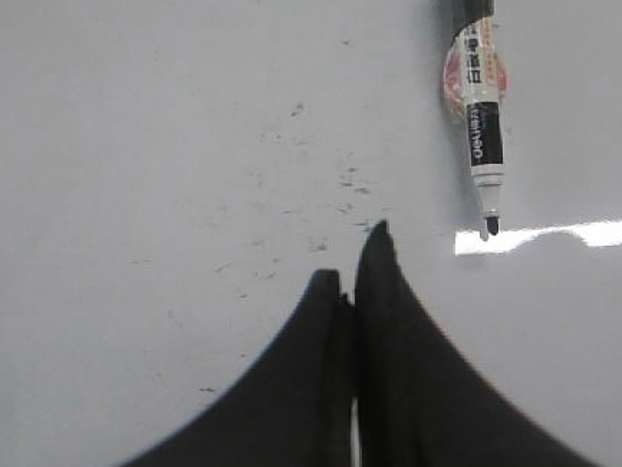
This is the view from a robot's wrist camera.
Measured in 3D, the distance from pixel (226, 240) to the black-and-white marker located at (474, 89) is 135 millimetres.
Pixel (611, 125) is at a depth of 318 millimetres.
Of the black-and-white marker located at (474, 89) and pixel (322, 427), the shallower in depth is pixel (322, 427).
